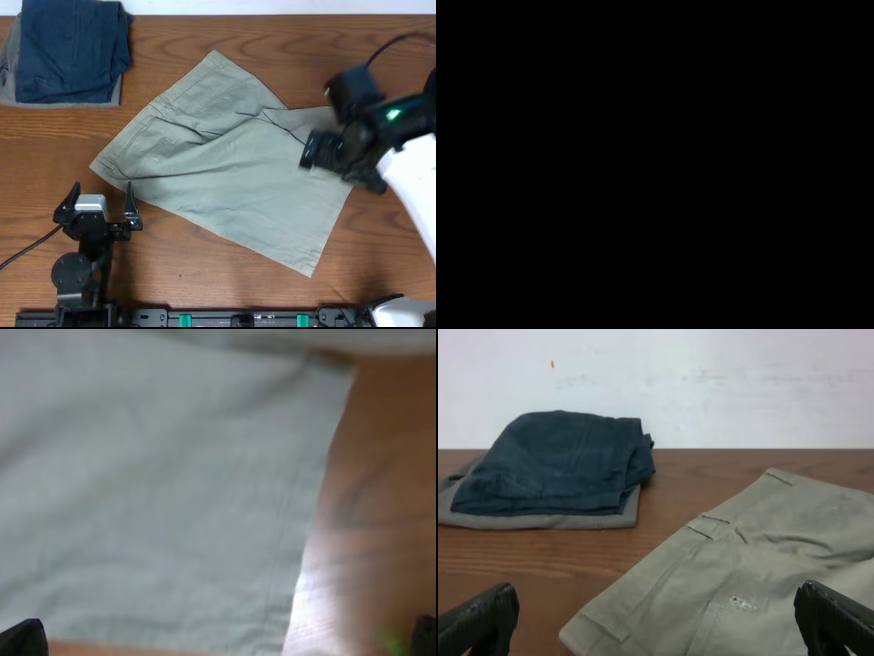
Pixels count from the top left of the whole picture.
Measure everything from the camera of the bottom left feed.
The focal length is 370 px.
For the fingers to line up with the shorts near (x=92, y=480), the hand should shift 103 millimeters left.
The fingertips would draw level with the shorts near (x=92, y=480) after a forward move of 195 millimeters.
